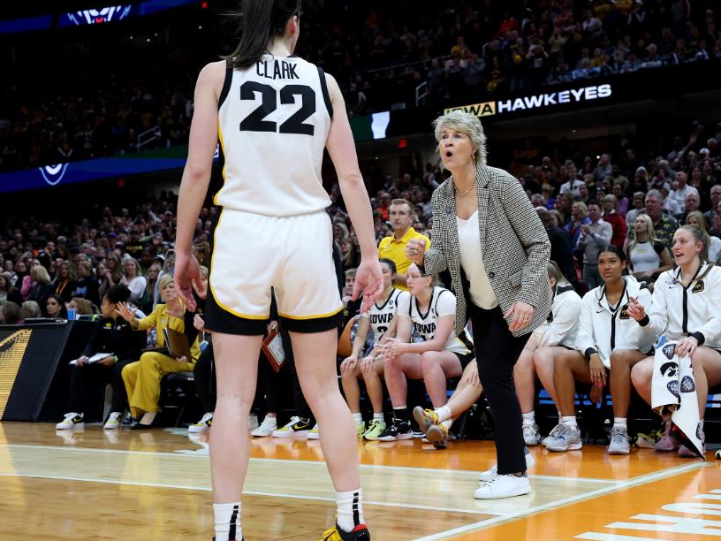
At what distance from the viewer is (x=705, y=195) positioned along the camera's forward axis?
12452 mm

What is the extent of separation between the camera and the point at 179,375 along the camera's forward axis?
344 inches

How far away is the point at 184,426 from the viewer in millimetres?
8920

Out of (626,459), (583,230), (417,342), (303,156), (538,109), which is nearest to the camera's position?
(303,156)

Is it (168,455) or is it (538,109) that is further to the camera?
(538,109)

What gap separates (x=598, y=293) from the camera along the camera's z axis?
660 cm

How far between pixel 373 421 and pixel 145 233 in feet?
50.0

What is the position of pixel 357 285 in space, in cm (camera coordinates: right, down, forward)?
(-1, 5, 314)

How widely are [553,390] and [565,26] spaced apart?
1307 centimetres

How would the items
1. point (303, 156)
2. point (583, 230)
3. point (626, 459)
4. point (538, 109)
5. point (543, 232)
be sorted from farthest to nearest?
point (538, 109) → point (583, 230) → point (626, 459) → point (543, 232) → point (303, 156)

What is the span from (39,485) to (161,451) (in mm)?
1756

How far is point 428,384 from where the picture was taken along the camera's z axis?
6.93 metres

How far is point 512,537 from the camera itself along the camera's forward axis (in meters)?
3.44

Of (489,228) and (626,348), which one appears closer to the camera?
(489,228)

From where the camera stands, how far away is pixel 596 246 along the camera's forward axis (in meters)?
10.3

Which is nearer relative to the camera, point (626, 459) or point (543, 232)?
point (543, 232)

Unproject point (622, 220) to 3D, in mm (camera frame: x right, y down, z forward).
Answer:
(3219, -613, 11064)

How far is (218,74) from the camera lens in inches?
116

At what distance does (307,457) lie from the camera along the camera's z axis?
6255 millimetres

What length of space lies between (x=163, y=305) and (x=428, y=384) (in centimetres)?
338

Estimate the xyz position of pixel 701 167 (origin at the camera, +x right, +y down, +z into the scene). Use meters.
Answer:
(4.83, -1.46, 12.75)

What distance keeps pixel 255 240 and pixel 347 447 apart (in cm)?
75

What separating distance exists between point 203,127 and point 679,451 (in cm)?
434
